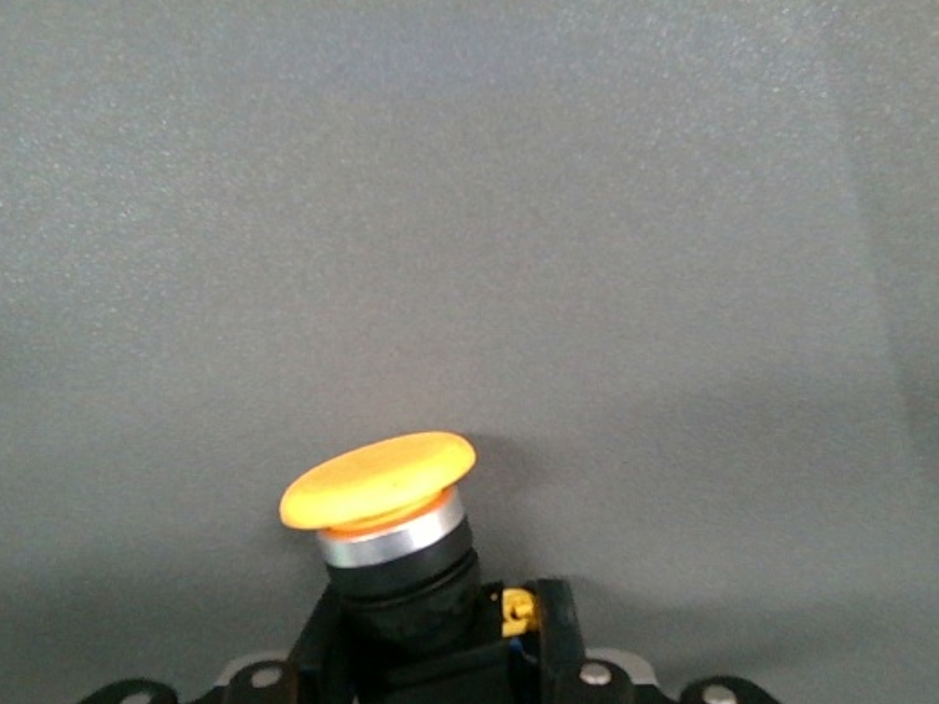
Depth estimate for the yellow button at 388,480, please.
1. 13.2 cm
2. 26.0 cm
1
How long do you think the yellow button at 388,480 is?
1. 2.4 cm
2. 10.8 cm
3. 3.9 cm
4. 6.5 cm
3
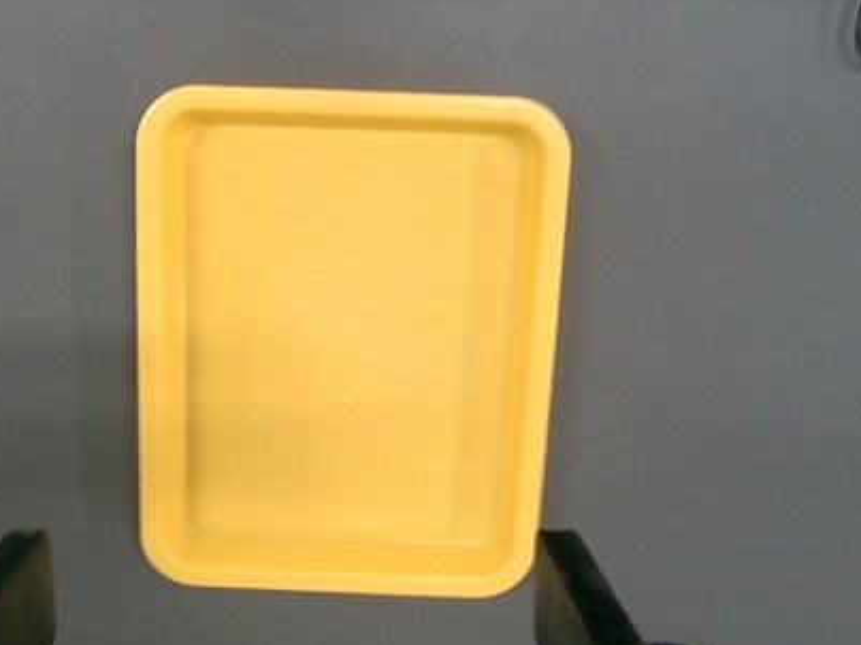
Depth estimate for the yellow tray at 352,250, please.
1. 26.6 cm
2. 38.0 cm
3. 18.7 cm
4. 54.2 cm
4
